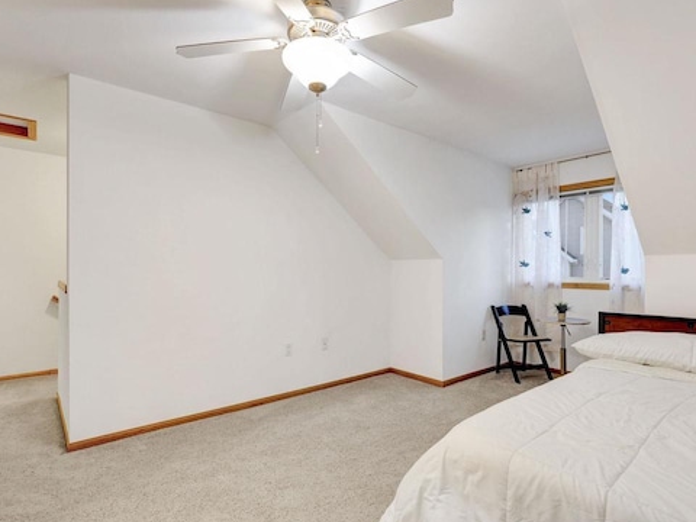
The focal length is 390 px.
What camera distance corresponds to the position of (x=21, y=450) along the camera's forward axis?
2298 millimetres

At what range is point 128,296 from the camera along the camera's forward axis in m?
2.52

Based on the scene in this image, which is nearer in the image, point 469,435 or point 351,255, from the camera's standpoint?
point 469,435

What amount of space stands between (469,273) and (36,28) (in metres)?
3.57

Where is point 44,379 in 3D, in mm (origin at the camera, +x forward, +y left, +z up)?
(3747, 2959, -1156)

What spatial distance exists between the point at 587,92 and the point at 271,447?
298 centimetres

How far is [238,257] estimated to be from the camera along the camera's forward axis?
3.03 metres

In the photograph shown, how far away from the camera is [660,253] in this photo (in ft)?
8.92

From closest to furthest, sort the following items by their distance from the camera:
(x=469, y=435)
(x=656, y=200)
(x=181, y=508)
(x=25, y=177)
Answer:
(x=469, y=435) → (x=181, y=508) → (x=656, y=200) → (x=25, y=177)

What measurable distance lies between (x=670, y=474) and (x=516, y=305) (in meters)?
3.38

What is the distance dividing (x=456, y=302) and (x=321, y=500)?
2.37 metres

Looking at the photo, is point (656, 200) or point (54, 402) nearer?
point (656, 200)

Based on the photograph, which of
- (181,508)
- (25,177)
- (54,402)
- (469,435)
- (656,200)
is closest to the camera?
(469,435)

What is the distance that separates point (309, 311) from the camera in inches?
135

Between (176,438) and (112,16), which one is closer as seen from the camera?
(112,16)

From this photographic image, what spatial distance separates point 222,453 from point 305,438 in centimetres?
51

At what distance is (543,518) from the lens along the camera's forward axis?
3.31 feet

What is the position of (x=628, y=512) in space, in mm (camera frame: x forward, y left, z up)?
(894, -659, -592)

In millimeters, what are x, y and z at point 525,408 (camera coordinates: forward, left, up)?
(1449, -671, -557)

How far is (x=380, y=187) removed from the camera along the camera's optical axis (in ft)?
10.7

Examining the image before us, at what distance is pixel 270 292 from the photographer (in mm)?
3193

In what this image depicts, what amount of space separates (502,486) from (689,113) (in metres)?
2.03

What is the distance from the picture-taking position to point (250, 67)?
2.26m
